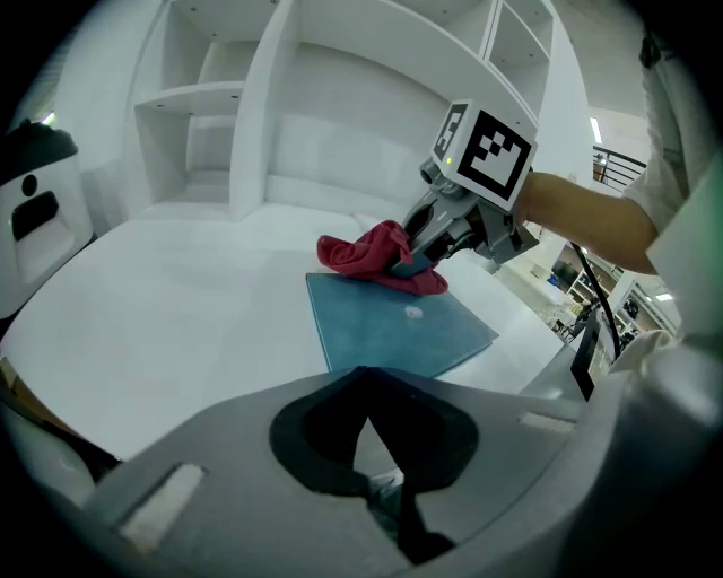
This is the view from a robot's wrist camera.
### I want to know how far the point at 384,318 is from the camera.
6 inches

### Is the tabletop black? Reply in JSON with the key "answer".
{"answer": "no"}

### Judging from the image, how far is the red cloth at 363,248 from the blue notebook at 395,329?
4 inches

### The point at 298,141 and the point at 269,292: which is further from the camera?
The point at 298,141

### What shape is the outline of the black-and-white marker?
The marker has a square outline.

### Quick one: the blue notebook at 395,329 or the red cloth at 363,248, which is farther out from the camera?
The red cloth

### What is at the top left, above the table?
It is a set of white shelves.

